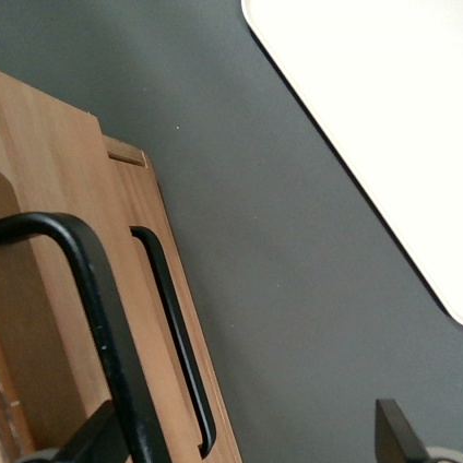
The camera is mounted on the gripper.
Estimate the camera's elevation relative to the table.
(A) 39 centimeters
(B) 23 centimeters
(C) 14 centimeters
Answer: (A)
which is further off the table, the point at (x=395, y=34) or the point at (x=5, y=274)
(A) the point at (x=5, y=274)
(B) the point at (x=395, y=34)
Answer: (A)
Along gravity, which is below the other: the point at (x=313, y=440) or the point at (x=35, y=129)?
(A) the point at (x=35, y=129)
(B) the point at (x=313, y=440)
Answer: (B)
